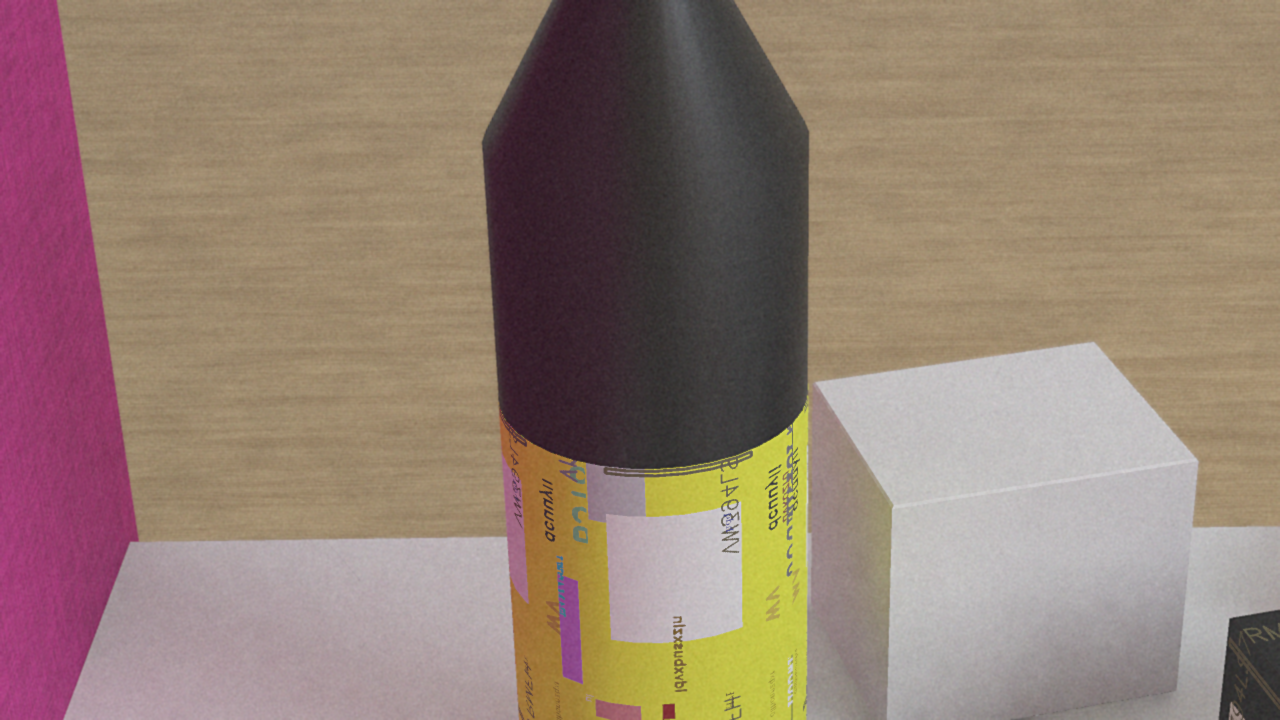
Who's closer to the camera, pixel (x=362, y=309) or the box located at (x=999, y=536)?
box located at (x=999, y=536)
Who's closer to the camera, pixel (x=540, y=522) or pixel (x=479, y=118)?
pixel (x=540, y=522)
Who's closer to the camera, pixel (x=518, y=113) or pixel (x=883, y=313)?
pixel (x=518, y=113)
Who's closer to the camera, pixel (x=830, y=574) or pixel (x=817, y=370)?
pixel (x=830, y=574)
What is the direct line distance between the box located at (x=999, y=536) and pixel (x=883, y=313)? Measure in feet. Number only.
5.3
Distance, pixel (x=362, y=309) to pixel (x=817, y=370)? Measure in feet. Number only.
1.5
